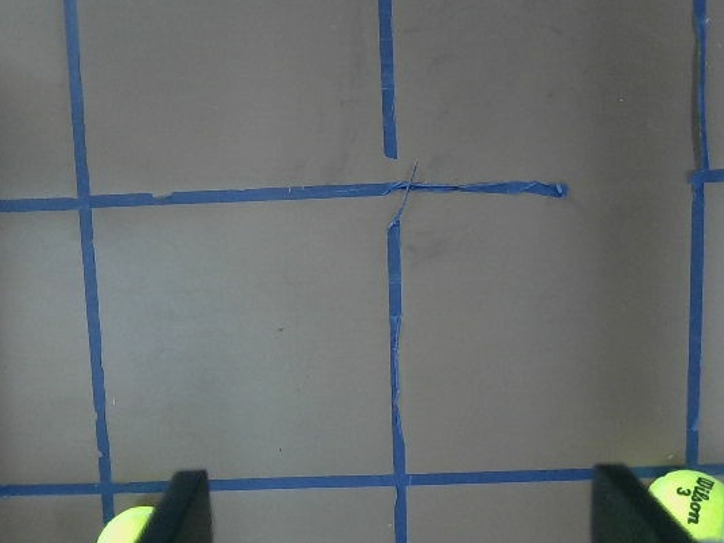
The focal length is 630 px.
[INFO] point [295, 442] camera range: 20 inches
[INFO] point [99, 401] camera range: 20 inches
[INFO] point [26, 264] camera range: 20 inches
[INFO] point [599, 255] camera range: 20 inches
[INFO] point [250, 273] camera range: 20 inches
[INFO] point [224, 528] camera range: 21 inches
